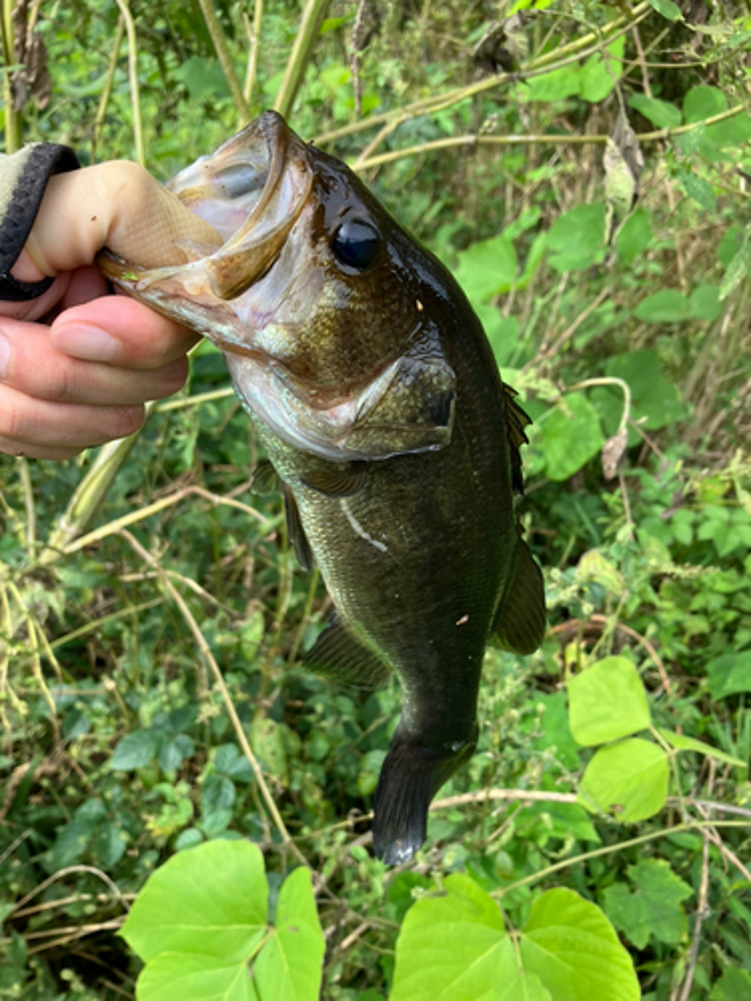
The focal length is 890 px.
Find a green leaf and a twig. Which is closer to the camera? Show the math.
Green leaf: pixel (203, 903), depth ≈ 38.7 cm
Twig: pixel (225, 693), depth ≈ 45.9 cm
Comparison: 38.7 < 45.9
Closer to the camera: green leaf
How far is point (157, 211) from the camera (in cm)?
27.4
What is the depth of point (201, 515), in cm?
57.8
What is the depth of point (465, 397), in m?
0.309
